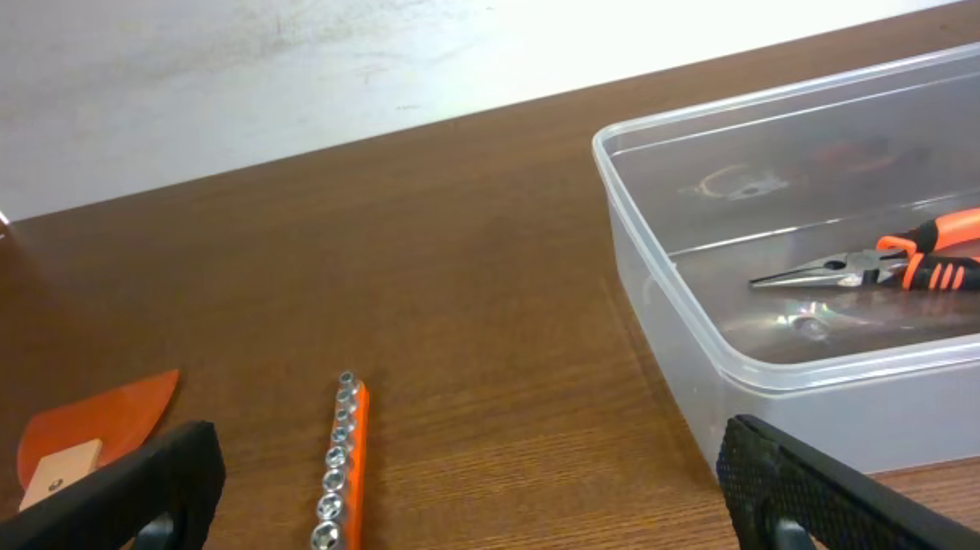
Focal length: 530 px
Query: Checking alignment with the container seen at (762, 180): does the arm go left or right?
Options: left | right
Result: right
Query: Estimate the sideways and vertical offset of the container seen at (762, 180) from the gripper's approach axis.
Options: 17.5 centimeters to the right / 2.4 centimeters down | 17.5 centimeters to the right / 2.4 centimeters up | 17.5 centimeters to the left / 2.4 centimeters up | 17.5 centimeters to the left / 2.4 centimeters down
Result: 17.5 centimeters to the right / 2.4 centimeters down
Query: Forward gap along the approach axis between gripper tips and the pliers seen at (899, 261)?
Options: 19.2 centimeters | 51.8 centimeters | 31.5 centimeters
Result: 19.2 centimeters
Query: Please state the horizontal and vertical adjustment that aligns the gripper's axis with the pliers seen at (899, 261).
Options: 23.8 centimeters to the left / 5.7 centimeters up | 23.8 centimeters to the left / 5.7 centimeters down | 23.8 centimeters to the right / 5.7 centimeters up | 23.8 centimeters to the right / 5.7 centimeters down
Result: 23.8 centimeters to the right / 5.7 centimeters down
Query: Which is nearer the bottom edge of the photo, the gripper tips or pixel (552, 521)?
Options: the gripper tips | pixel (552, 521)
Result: pixel (552, 521)
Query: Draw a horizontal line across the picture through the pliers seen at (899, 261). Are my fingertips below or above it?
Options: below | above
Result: below
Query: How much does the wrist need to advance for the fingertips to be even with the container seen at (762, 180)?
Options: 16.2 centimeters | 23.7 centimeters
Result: 23.7 centimeters
